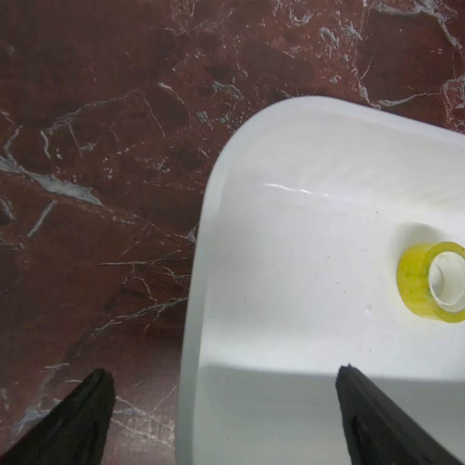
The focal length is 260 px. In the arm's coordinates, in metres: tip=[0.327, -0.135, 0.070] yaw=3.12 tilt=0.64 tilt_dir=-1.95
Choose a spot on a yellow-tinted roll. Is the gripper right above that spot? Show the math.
Yellow-tinted roll: pixel (415, 264)
Spot straight below the gripper: (200, 339)
Offset right in the image ≈ 0.138 m
Offset up in the image ≈ 0.039 m
Image right, in the arm's axes = (cos(yaw), sin(yaw)) = (cos(3.12), sin(3.12)) = (-1.000, 0.022)
Image up, in the arm's axes = (-sin(yaw), cos(yaw)) = (-0.022, -1.000)
Move = offset right · image right + offset up · image up = 0.138 · (-1.000, 0.022) + 0.039 · (-0.022, -1.000) = (-0.139, -0.036) m
New position = tip + move = (0.327, -0.135) + (-0.139, -0.036) = (0.188, -0.171) m
Distance to move = √((-0.139)² + (-0.036)²) = 0.144 m
Lined up (within 0.02 m)? 0.144 ≥ 0.02, so no
